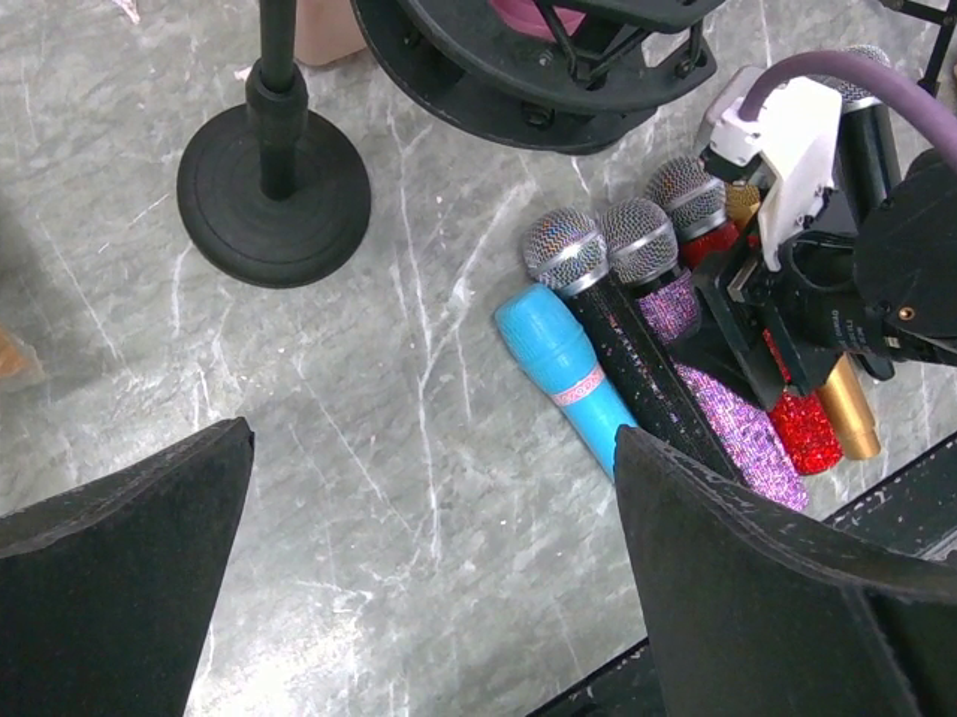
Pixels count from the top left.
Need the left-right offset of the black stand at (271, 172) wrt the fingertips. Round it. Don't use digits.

Left nine centimetres

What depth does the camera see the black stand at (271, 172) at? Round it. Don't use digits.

Thirty-three centimetres

